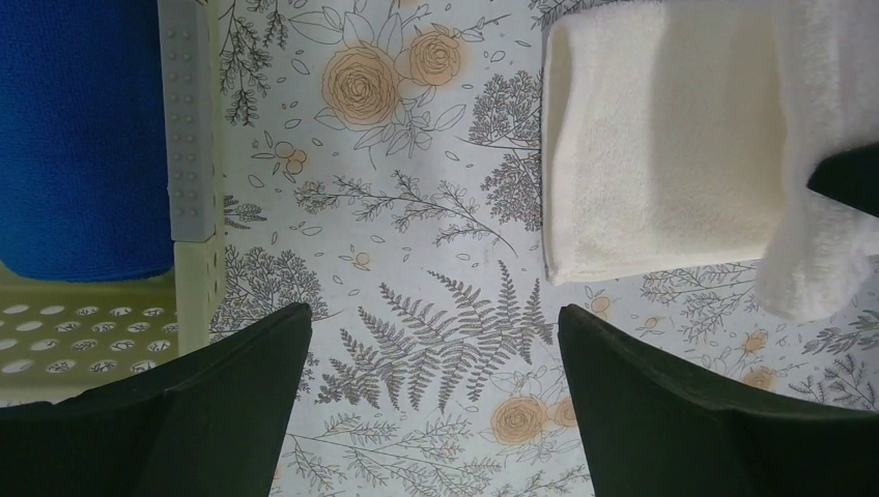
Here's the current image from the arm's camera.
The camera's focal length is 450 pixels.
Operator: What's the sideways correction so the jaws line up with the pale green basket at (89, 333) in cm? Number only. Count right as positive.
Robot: -15.6
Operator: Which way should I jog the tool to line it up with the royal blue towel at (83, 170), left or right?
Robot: left
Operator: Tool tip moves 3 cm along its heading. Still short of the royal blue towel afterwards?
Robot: Yep
